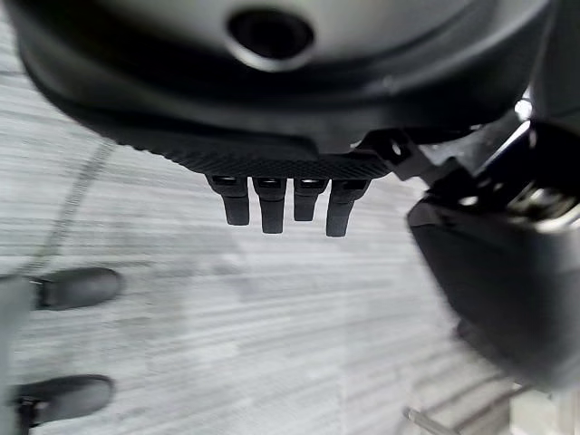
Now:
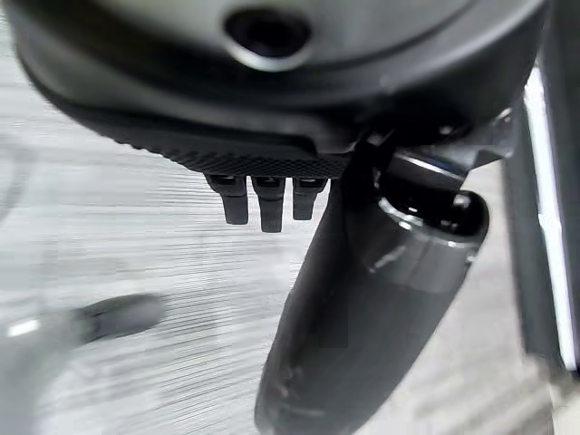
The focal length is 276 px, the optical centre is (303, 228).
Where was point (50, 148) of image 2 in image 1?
hidden
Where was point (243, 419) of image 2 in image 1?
[281, 374]
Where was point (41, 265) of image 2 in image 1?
[135, 235]
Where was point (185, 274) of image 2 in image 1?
[243, 250]
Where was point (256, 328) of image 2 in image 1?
[293, 300]
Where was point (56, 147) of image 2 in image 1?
hidden
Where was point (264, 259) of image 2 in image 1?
[301, 243]
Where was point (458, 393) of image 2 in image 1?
[433, 364]
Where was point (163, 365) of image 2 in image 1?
[225, 326]
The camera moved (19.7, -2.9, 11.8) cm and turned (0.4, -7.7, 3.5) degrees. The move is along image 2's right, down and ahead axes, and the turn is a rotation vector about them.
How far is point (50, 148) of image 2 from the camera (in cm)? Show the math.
In image 1: hidden, so can't triangulate
Estimated depth ≈ 49.8 cm
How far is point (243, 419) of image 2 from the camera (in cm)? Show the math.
In image 1: (281, 374)
Lens distortion: small
Corrected for the turn = (281, 374) rotated by (-0.4, 7.7, -3.5) degrees = (327, 376)
Parallax in x = 327 − 243 = 84 px
Pixels from centre = 327 − 303 = 24 px
Depth = (focal length × move right − pixels from centre × move ahead) ÷ parallax = (276 × 19.7 − 24 × 11.8) ÷ 84 = (5437.2 − 283.2) ÷ 84 = 5154 ÷ 84 = 61.4 cm
